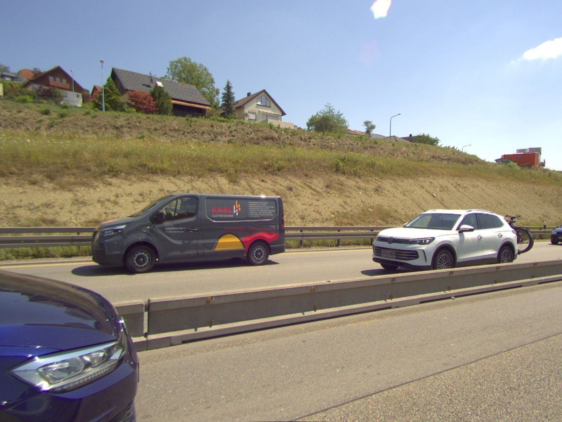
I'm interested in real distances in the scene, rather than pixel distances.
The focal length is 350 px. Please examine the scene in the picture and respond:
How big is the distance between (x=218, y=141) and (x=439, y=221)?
28451 mm

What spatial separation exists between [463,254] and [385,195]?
18.2 meters

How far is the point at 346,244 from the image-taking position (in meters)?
14.6

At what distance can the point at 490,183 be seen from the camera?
125 feet

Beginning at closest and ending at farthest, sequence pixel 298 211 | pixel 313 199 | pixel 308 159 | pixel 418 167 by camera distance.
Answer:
pixel 298 211 → pixel 313 199 → pixel 308 159 → pixel 418 167

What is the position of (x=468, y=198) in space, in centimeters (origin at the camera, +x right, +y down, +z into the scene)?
(1721, -109, 3137)

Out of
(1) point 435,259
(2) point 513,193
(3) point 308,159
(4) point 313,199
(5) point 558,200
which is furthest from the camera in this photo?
(5) point 558,200

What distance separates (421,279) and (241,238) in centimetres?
501

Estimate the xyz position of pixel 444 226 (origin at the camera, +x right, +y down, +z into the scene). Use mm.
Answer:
(4175, 383, 8682)

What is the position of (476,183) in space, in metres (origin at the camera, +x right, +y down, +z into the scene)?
(20.89, -2.88, 36.41)

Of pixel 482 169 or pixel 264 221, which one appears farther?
pixel 482 169

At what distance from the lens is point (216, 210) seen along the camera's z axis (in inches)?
372

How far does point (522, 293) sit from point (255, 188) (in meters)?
15.9

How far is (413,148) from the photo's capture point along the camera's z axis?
5057 cm

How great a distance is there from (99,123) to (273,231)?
1159 inches

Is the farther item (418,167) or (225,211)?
(418,167)

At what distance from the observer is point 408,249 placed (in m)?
8.70

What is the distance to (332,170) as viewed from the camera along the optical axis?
2670cm

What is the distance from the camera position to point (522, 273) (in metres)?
7.63

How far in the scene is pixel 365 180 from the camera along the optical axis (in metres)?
27.4

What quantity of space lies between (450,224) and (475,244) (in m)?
1.58

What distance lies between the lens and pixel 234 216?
30.8 ft

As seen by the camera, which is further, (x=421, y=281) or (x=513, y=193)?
(x=513, y=193)
